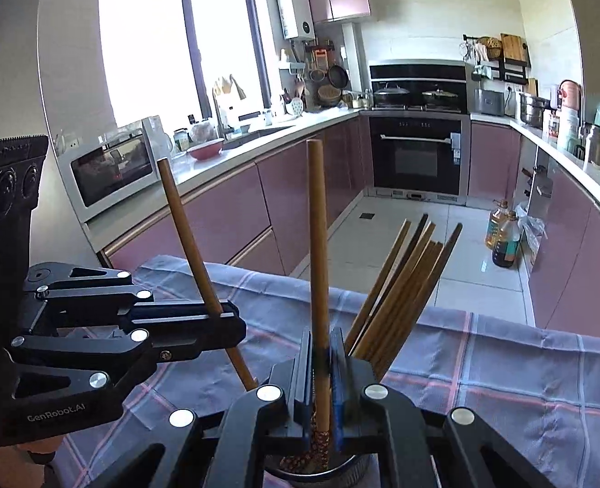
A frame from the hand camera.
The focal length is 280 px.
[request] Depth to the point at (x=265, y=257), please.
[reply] 126 cm from the camera.
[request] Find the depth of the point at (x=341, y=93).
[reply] Depth: 244 cm.
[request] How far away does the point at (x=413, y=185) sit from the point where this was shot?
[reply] Close to 222 cm.
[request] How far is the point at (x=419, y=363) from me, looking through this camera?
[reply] 25 cm or so.
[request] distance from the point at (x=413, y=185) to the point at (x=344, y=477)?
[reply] It comes to 237 cm.
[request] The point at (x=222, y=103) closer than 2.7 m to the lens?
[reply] Yep
